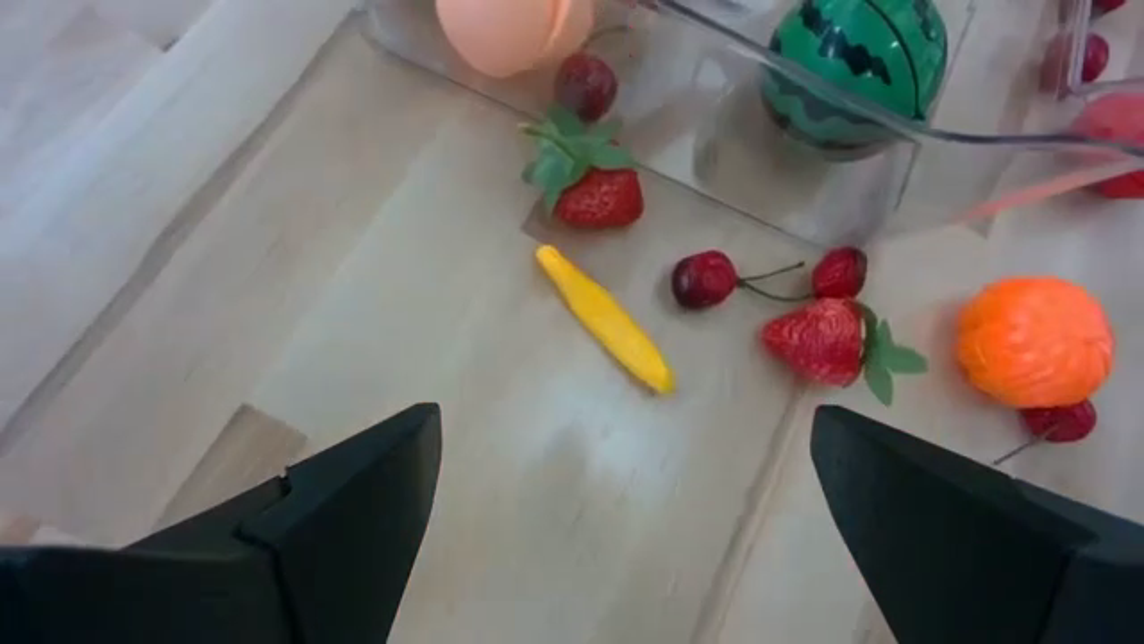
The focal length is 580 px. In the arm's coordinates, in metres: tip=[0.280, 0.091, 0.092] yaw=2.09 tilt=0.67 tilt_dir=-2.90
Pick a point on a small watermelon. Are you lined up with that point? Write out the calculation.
Small watermelon: pixel (867, 43)
Where the gripper would land if lowered vertically: (551, 460)
Gap right in the image ≈ 0.090 m
Gap up in the image ≈ 0.127 m
Image right, in the arm's axes = (cos(yaw), sin(yaw)) = (cos(2.09), sin(2.09)) = (-0.496, 0.868)
Image up, in the arm's axes = (-sin(yaw), cos(yaw)) = (-0.868, -0.496)
Move = gap right × image right + gap up × image up = 0.090 × (-0.496, 0.868) + 0.127 × (-0.868, -0.496) = (-0.155, 0.015) m
New position = tip + move = (0.280, 0.091) + (-0.155, 0.015) = (0.125, 0.106) m
Distance to move = √((-0.155)² + 0.015²) = 0.156 m
Lined up (within 0.02 m)? 0.156 ≥ 0.02, so no
